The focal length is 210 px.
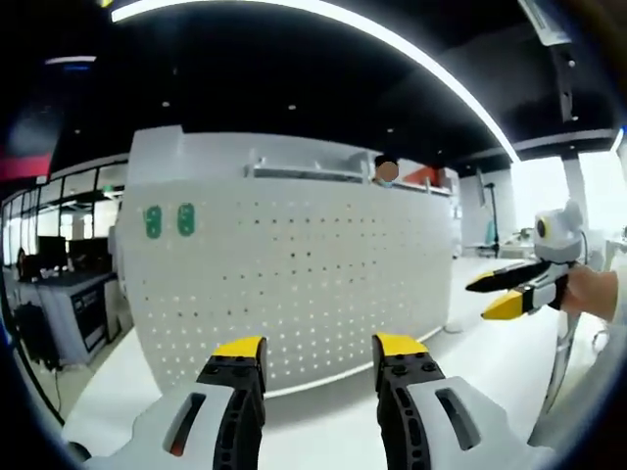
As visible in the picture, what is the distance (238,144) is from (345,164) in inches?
65.59

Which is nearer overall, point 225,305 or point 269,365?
point 225,305

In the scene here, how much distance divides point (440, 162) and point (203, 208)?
495.4 centimetres

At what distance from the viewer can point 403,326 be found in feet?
1.337

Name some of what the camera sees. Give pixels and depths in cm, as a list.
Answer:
- upright white pegboard [294, 284]: 30.9 cm

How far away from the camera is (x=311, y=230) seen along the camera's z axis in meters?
0.319

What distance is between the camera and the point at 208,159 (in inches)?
90.95

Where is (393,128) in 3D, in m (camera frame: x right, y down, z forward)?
(1.205, -1.733, 2.770)

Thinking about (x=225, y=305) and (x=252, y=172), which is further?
(x=252, y=172)

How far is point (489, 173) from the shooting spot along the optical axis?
3913mm

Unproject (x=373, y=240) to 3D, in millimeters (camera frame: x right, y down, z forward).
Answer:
(104, 2, 368)

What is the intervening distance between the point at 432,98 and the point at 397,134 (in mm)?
949

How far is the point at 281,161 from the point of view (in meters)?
2.730

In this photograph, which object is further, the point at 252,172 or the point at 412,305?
the point at 252,172

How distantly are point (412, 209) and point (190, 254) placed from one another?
424 mm

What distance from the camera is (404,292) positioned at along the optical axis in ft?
1.326

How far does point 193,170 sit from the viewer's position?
7.319ft

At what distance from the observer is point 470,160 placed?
11.924 ft
